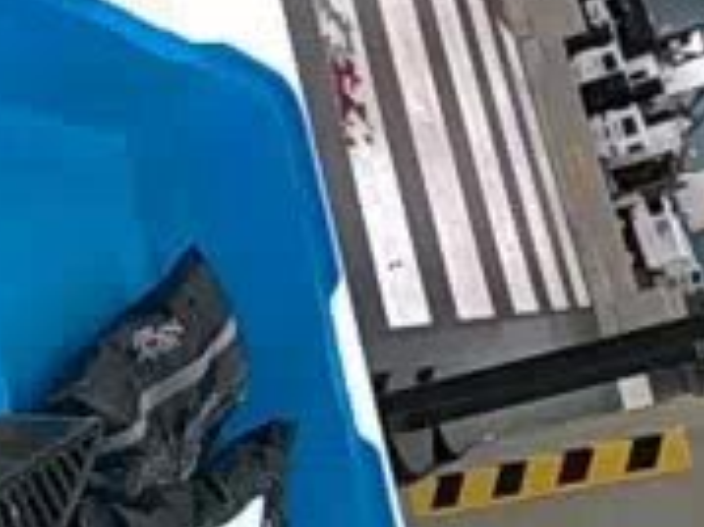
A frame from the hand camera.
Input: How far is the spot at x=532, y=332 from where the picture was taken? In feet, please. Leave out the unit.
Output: 15
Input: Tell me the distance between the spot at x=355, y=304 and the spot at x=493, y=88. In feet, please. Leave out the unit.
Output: 10
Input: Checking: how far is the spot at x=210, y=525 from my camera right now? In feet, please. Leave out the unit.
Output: 1
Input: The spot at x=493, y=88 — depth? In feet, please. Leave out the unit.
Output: 18
